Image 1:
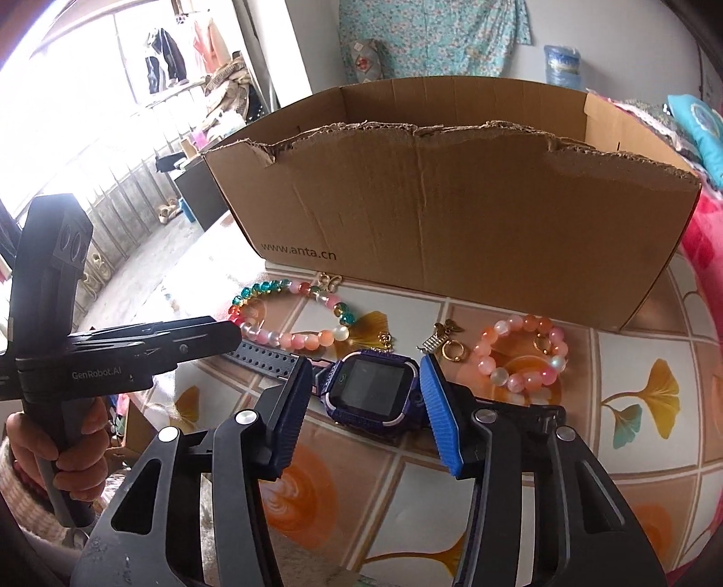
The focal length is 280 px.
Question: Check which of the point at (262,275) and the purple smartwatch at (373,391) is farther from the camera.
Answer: point at (262,275)

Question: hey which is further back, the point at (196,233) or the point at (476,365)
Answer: point at (196,233)

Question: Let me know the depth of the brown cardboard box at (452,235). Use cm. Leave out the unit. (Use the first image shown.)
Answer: 13.4

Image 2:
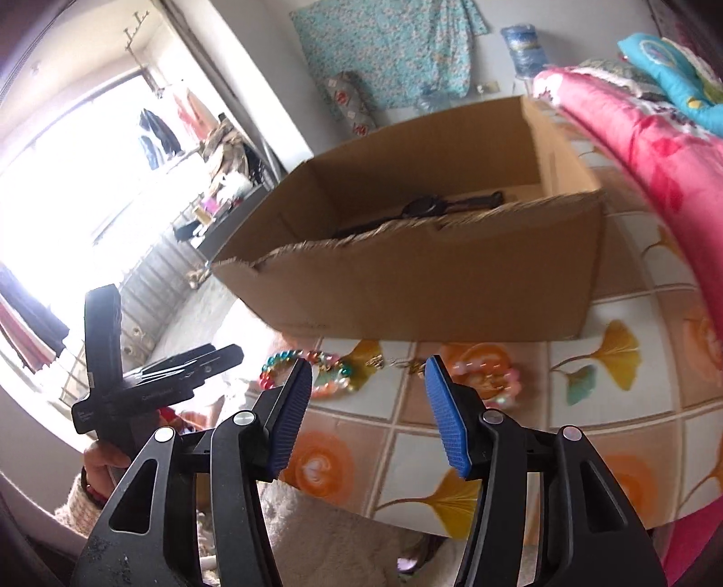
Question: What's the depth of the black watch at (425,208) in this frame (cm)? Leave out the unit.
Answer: 30.4

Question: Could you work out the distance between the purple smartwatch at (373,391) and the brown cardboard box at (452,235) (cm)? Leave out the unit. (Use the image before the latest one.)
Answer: 8.6

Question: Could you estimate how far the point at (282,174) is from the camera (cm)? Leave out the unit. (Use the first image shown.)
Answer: 14.6

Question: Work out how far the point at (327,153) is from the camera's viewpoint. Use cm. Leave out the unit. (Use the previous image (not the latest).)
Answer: 12.3

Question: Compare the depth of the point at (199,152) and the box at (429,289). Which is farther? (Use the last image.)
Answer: point at (199,152)

